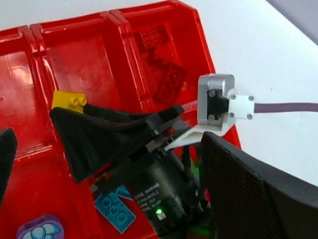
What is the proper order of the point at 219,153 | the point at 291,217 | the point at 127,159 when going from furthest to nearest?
the point at 127,159
the point at 219,153
the point at 291,217

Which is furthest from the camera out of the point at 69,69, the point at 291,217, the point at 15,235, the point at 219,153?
the point at 69,69

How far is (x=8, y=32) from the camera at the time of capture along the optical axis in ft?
1.367

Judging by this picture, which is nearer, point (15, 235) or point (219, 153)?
point (219, 153)

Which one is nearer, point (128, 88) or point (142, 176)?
point (142, 176)

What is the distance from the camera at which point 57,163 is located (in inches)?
17.78

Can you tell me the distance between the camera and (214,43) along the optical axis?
1.940 ft

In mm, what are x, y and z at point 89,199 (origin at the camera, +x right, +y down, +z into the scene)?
(-87, 98, 405)

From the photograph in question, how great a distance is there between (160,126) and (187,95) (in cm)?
27.8

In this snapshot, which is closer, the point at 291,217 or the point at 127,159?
the point at 291,217

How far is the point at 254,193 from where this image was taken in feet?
0.313

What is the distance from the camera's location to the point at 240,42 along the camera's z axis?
612 millimetres

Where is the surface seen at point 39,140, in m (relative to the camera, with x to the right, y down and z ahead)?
(-0.171, 0.030, 0.455)

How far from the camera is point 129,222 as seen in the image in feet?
1.580

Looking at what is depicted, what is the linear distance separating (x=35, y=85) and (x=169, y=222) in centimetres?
28.7

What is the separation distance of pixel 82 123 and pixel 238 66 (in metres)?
0.385

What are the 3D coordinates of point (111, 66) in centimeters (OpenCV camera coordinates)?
(-7.5, -8.3, 50.3)

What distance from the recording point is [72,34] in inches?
18.43

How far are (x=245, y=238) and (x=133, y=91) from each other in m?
0.365

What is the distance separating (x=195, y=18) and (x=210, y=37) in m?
0.107

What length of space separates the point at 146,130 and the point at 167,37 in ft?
1.009

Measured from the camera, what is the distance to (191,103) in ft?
1.532

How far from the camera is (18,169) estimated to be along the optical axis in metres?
0.436
